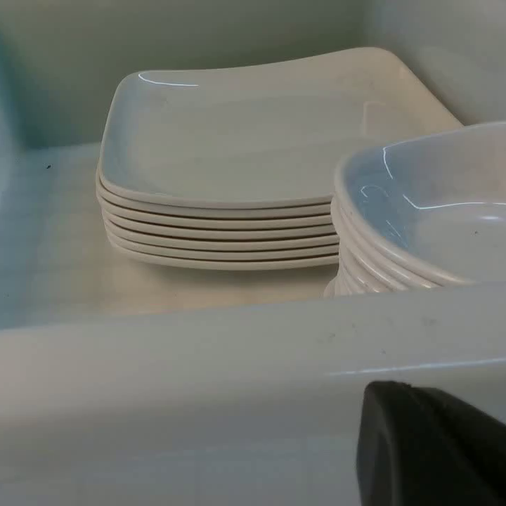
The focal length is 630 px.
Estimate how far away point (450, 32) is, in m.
0.436
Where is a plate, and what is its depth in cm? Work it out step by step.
Position in the image: (230, 138)
Edges: (101, 152), (450, 113)
Span in pixels = sqrt((450 - 101)**2 + (152 - 113)**2) = 351 px
True span ~ 23.1 cm
Distance = focal length * true span / span in pixels = 630 * 23.1 / 351 = 41.5 cm
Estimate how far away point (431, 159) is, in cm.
28.2
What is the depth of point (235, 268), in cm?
38.2
